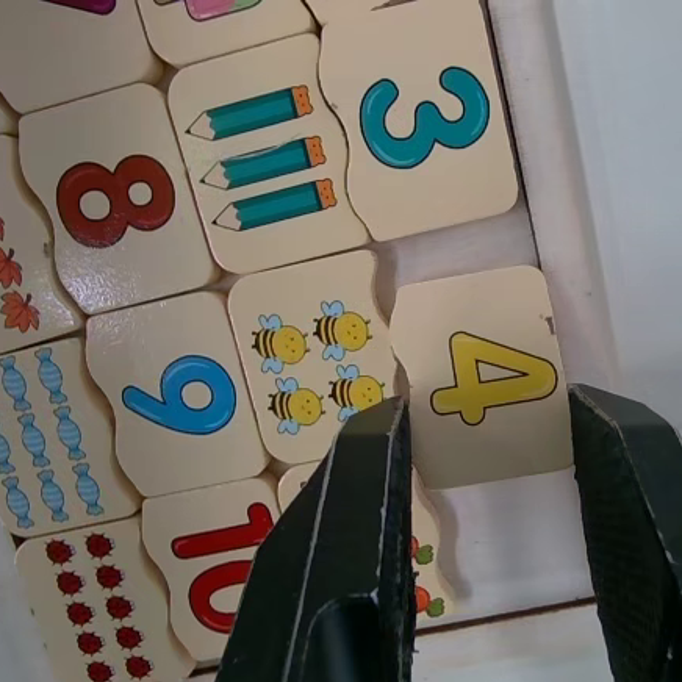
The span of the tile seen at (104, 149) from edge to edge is 2.6 cm.
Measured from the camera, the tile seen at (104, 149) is 10.7 cm away.
